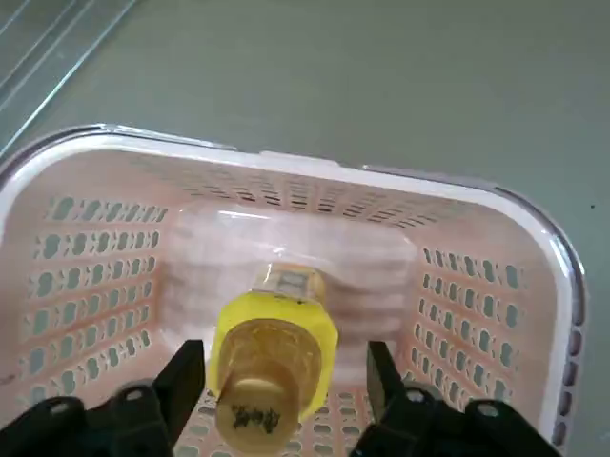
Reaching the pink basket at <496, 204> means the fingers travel 0.099 meters to the right, 0.062 meters up and 0.031 meters forward.
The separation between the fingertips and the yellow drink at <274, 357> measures 0.011 meters.
